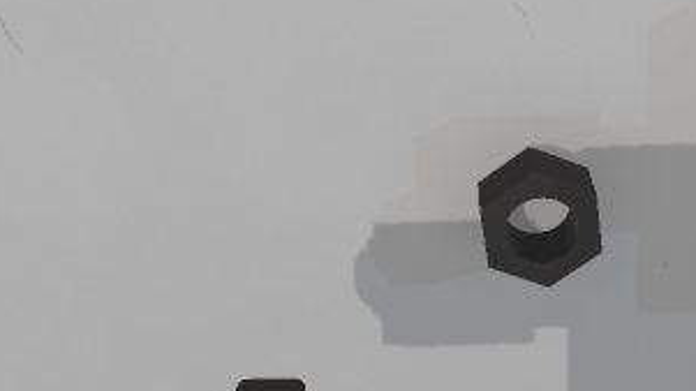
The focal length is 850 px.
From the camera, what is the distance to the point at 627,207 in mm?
145

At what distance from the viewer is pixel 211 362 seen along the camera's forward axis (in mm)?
170

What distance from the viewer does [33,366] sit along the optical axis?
0.17 metres

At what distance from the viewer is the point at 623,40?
132 mm

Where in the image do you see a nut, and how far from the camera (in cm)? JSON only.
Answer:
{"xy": [551, 244], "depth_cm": 14.5}

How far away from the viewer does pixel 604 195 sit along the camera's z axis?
0.475 ft

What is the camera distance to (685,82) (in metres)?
0.13

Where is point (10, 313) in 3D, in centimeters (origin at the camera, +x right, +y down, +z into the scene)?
(-6.1, 2.1, 16.9)

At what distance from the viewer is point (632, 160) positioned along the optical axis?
0.14m

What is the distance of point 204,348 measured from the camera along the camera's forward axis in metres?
0.17
